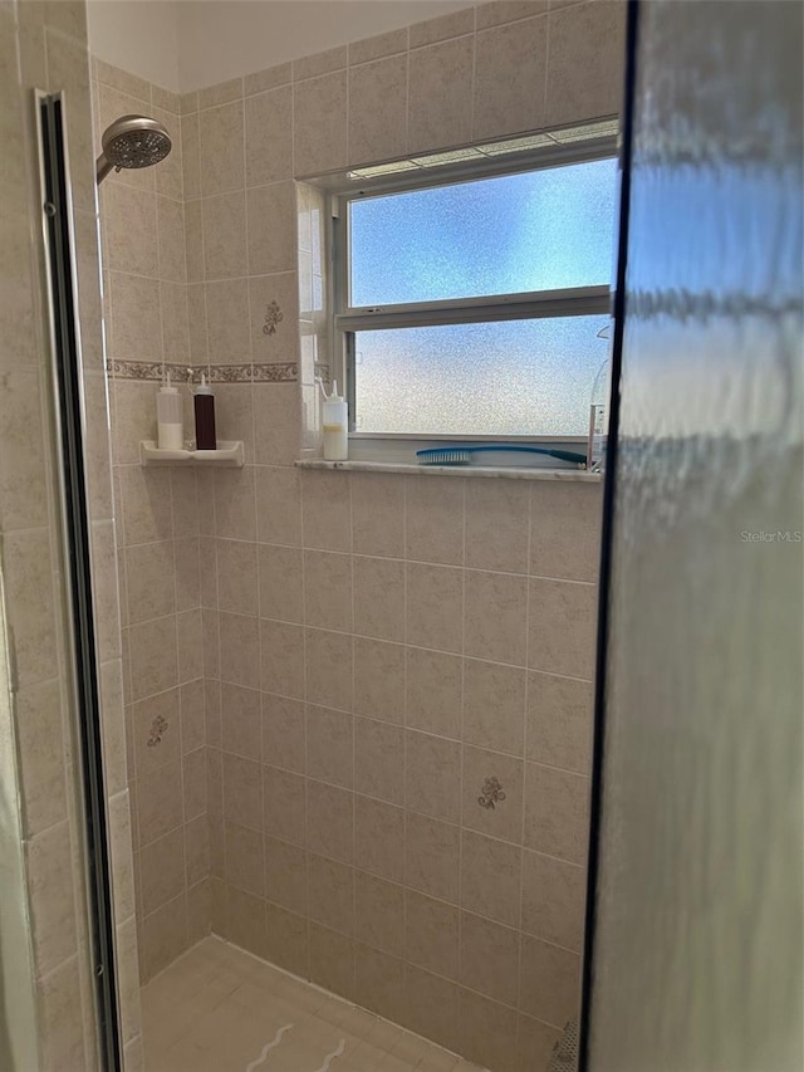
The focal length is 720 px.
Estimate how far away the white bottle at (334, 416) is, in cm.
172.6
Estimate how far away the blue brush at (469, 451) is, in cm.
160.4
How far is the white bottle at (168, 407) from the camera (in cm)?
177.1
